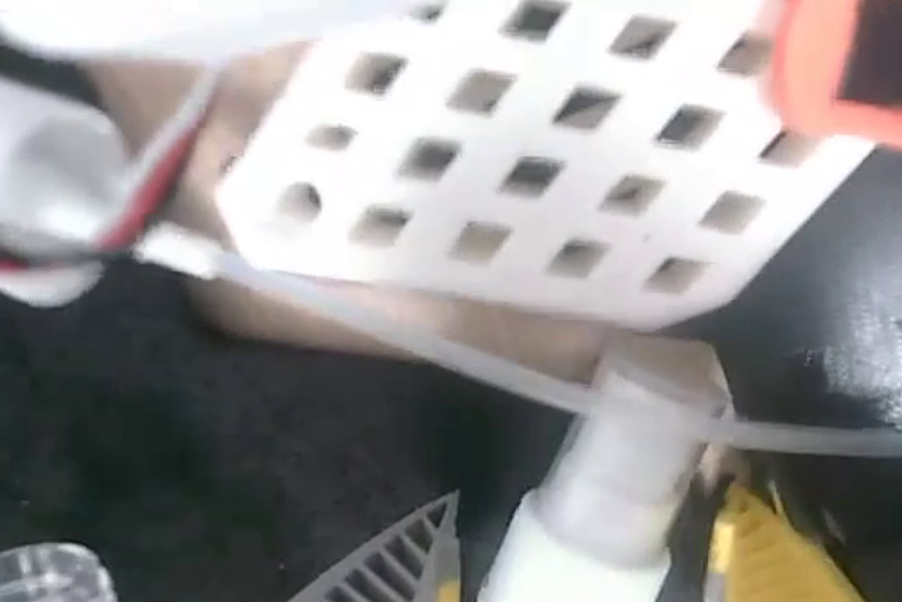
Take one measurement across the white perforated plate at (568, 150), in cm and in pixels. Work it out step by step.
Physical size ≈ 7.1 cm
Opposite edges: (243, 156), (863, 156)
Size in pixels = 863 − 243 = 620 px
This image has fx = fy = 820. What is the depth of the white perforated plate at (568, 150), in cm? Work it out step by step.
Distance = focal length × physical size ÷ size in pixels = 820 × 7.1 ÷ 620 = 9.4 cm
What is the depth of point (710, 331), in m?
0.12
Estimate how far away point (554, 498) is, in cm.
11.7
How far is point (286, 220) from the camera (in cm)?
9.9
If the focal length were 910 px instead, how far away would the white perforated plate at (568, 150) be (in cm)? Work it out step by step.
Distance = focal length × physical size ÷ size in pixels = 910 × 7.1 ÷ 620 = 10.4 cm
